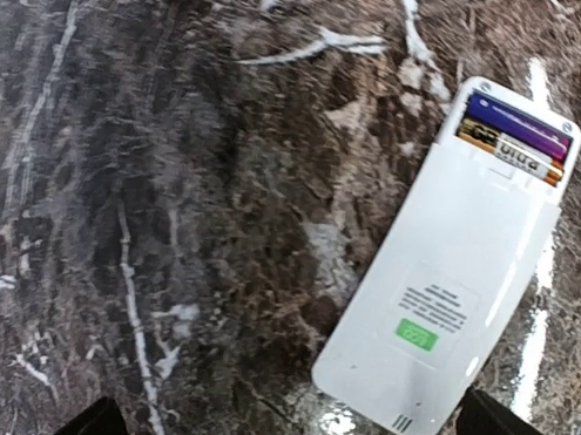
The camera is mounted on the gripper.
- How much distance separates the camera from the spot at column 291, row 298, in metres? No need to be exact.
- The camera sees the spot at column 291, row 298 at a depth of 0.17 metres.
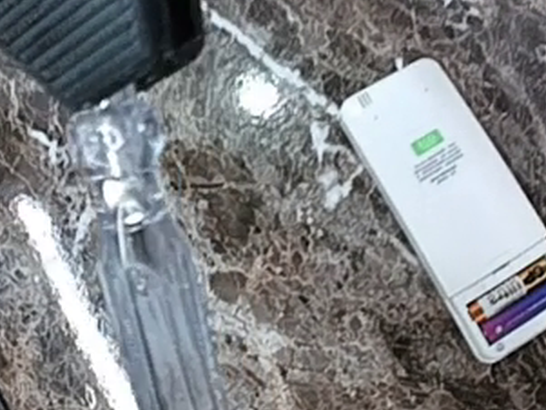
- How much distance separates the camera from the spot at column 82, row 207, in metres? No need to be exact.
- The camera sees the spot at column 82, row 207 at a depth of 0.30 metres.
